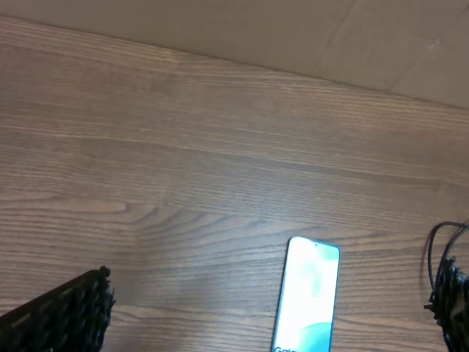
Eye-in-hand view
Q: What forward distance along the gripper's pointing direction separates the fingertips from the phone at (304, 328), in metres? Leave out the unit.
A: 0.209
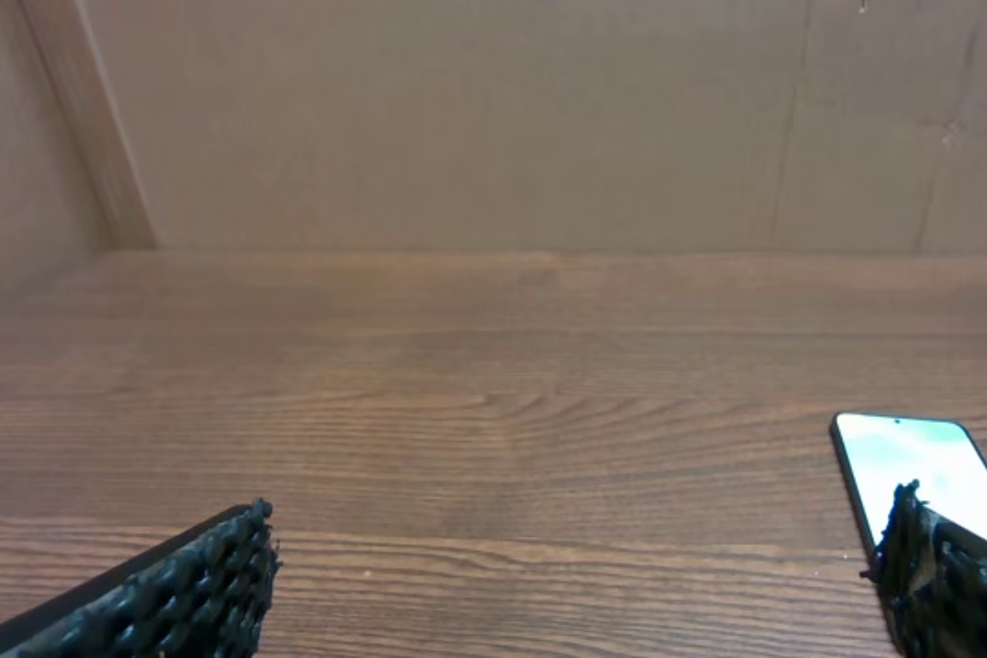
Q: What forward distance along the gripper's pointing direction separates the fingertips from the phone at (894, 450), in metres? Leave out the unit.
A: 0.202
